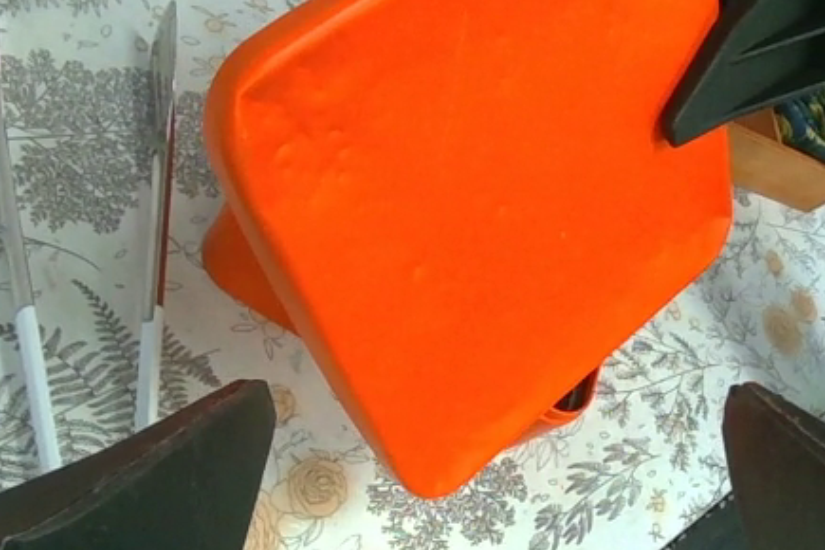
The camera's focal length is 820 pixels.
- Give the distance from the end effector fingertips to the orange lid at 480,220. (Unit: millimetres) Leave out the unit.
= 122
